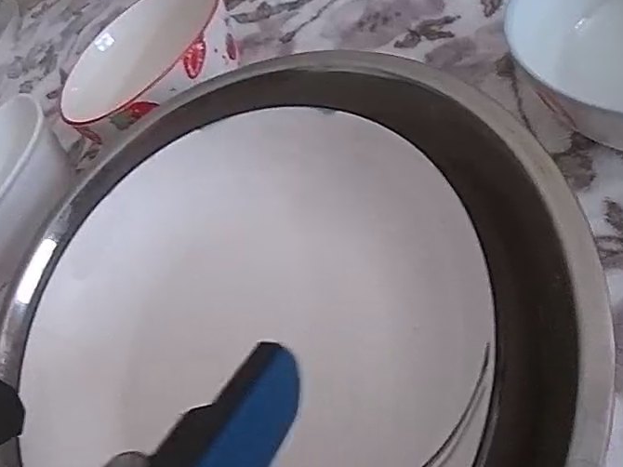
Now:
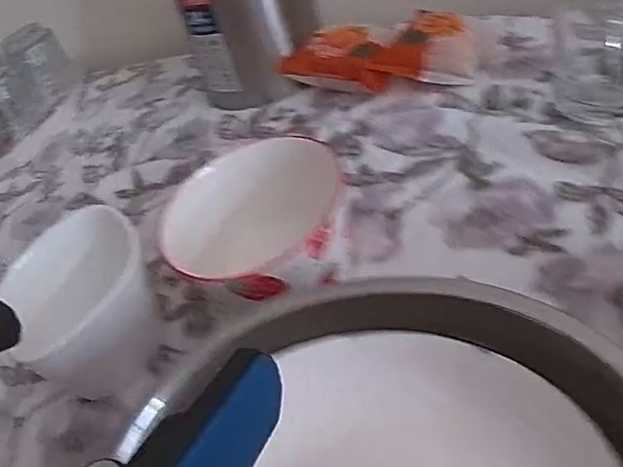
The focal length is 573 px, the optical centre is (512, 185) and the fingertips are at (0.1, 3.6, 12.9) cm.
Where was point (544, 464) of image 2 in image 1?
[393, 222]
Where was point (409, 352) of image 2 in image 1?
[262, 130]
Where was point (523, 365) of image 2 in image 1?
[369, 118]
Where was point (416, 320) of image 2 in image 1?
[268, 98]
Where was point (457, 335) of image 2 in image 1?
[305, 103]
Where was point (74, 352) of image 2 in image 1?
out of view
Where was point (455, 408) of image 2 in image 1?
[309, 179]
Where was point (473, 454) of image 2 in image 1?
[330, 227]
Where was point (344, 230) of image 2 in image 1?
[227, 51]
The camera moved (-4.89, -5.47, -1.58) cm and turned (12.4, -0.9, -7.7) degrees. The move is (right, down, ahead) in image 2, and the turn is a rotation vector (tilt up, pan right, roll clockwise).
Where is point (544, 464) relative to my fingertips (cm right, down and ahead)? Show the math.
In image 1: (393, 222)
Lens distortion: large, but it has little effect on this depth
Without the rotation = (393, 222) rotated by (-12.4, 0.9, 7.7) degrees = (386, 333)
Disparity in x = 386 − 544 = -158 px
Pixels from centre = 386 − 512 = -126 px
Depth = (focal length × move right − pixels from centre × move ahead) / disparity = (573 × (-4.89) − (-126) × (-1.58)) / (-158) = (-2801.97 − 199.08) / (-158) = -3001.05 / (-158) = 19.0 cm
Right of the camera ≈ 1.1 cm
Down from the camera ≈ 10.1 cm
From the fingertips = (right, down, depth) − fingertips = (1.1, 10.1, 19.0) − (0.1, 3.6, 12.9) = (1.0, 6.5, 6.1) cm
Between the fingers? no
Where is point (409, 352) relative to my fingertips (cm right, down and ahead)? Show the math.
In image 1: (262, 130)
Lens distortion: too large to triangulate
Depth ≈ 21.3 cm
Right of the camera ≈ -4.0 cm
Down from the camera ≈ 6.4 cm
From the fingertips = (right, down, depth) − fingertips = (-4.0, 6.4, 21.3) − (0.1, 3.6, 12.9) = (-4.1, 2.8, 8.4) cm
Between the fingers? no
